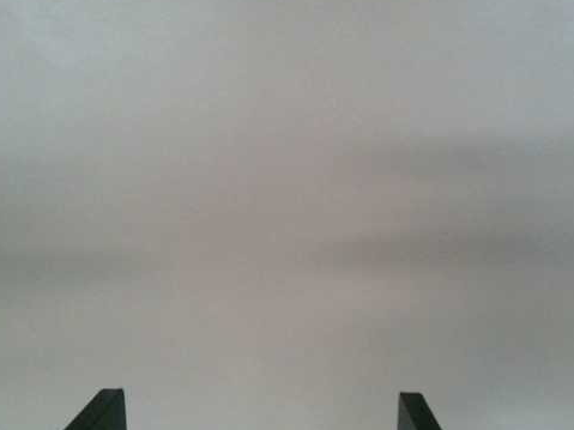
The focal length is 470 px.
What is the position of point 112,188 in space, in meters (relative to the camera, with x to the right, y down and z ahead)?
(-0.174, -0.026, 0.466)

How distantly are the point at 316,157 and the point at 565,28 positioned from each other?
0.837ft

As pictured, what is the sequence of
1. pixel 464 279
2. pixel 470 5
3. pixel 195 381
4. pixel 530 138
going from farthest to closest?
pixel 195 381 > pixel 464 279 > pixel 530 138 > pixel 470 5

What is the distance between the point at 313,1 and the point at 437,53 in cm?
12.3

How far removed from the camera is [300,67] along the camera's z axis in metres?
0.434

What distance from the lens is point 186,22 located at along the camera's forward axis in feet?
1.388

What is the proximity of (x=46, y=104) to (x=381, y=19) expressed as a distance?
0.321 meters

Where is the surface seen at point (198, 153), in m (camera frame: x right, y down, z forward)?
(-0.086, -0.059, 0.456)

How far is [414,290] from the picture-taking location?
1.627 ft

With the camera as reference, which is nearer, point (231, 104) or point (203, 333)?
point (231, 104)

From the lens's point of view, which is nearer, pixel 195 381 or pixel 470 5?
pixel 470 5

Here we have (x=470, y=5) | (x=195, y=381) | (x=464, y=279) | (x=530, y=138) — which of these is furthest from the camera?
(x=195, y=381)

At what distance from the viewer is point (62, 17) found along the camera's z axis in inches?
16.64

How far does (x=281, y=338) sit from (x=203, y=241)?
5.50 inches

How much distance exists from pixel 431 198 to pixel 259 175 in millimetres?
175

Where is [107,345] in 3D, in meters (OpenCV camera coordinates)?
(-0.201, 0.146, 0.516)

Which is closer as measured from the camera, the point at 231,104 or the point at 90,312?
the point at 231,104

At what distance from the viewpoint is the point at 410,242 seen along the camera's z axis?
0.480 metres

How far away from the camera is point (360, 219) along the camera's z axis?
47.4 centimetres

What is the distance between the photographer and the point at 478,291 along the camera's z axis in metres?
0.496

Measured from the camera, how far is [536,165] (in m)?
0.457

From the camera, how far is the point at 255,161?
0.458m

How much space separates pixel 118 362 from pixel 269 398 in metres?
0.178
